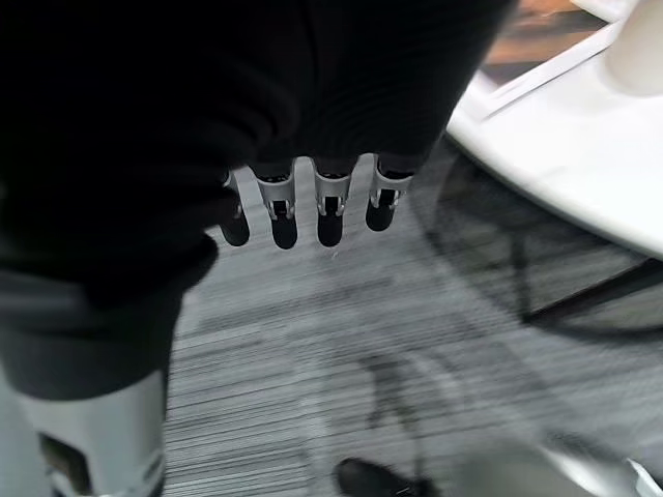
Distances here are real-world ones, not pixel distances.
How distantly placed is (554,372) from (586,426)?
0.09 m

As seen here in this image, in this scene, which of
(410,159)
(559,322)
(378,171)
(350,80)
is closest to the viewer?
(350,80)

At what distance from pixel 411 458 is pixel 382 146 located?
1.933 feet

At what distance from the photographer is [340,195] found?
16.0cm

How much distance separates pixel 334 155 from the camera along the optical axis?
8.7 centimetres

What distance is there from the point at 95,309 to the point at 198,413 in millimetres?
689

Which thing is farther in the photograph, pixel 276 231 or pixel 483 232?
pixel 483 232

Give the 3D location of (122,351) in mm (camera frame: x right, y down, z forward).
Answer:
(-29, 13, 50)

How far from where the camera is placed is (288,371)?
2.023 feet

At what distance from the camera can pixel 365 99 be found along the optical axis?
0.222 feet

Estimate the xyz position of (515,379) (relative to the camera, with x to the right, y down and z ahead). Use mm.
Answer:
(323, 187, 532)

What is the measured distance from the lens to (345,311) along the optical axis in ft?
2.03

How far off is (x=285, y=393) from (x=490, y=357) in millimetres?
363

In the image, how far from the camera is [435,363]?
22.11 inches

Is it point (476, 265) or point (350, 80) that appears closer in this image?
point (350, 80)

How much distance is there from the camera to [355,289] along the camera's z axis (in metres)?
0.62

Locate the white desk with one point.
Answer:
[581,144]

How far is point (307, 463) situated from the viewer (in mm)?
574
